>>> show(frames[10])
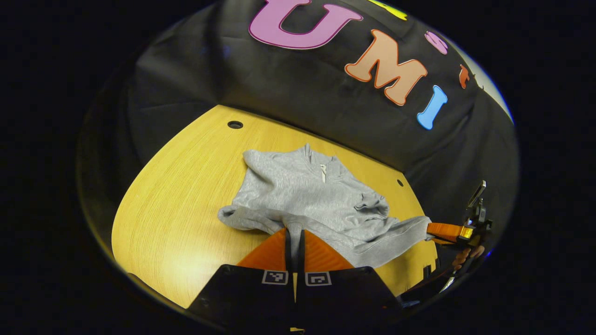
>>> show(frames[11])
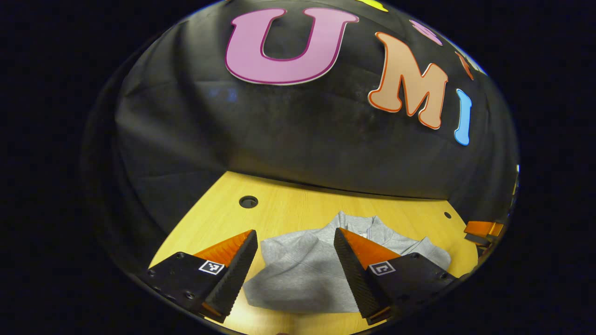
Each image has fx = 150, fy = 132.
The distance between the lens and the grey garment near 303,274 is 196 mm.
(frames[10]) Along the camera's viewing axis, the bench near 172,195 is 206 mm out.
